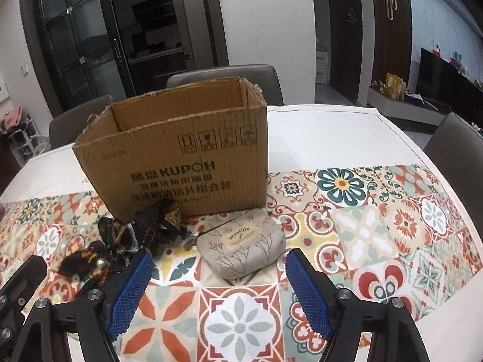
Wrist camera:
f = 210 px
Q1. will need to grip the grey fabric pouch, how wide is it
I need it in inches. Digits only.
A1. 3.8

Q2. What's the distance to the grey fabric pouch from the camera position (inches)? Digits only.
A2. 9.2

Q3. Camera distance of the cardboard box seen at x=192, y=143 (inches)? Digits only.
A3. 8.2

